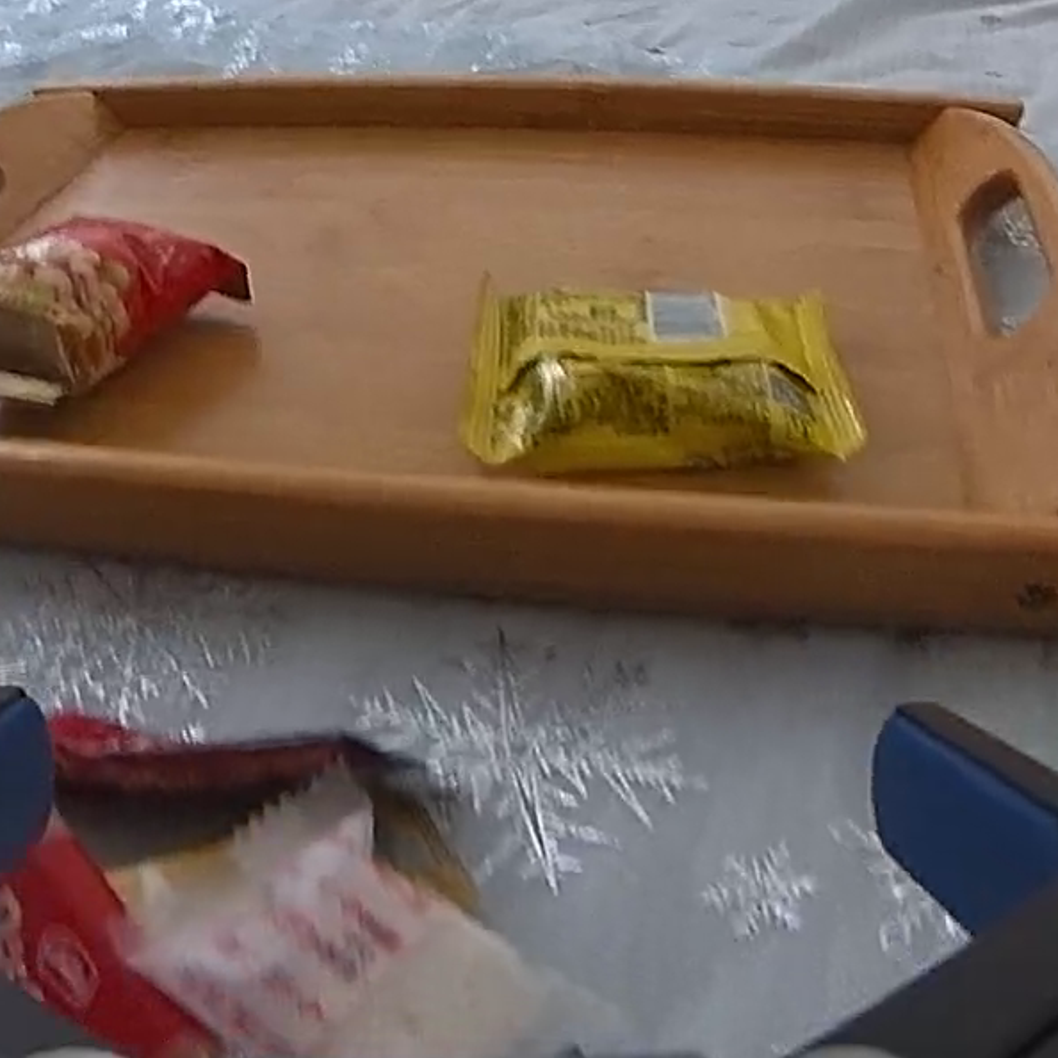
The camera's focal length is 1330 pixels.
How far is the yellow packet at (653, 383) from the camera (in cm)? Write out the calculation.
Real size: about 8.7 cm
Endpoints: (467, 383), (850, 383)
Size in the image = 850 - 467 = 383 px
Distance from the camera = focal length * real size / size in the image = 1330 * 8.7 / 383 = 30.2 cm
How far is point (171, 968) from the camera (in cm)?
17.0
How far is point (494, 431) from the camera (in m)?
0.292
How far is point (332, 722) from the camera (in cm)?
24.3
